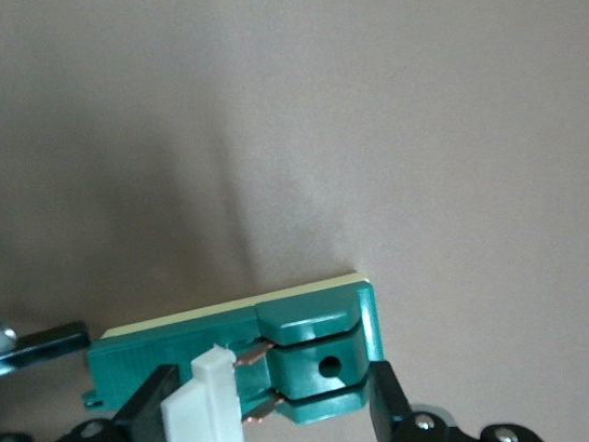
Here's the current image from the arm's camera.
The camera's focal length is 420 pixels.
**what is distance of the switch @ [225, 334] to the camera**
I'd say 16.4 cm.

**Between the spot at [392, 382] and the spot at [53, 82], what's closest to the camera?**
It looks like the spot at [392, 382] is nearer.

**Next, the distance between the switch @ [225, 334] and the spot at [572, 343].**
The distance is about 19.4 cm.

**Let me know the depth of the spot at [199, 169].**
About 18.9 cm.

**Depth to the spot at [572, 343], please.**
About 22.7 cm.

